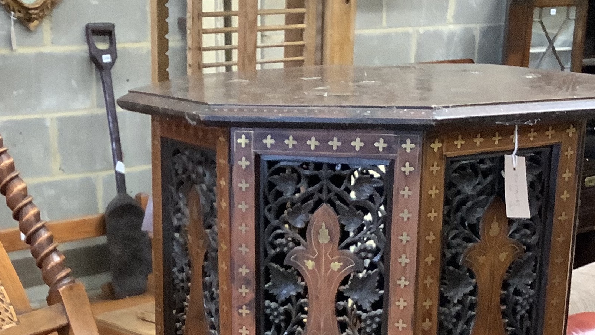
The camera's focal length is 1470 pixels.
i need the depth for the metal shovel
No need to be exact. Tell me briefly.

Around 15 feet.

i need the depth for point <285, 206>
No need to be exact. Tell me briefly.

About 8 feet.

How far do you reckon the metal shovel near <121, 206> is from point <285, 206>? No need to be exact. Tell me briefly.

About 7 feet, straight-line.

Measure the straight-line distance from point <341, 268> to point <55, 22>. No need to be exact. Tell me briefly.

About 7 feet, straight-line.

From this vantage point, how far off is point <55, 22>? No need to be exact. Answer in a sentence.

That's 14 feet.

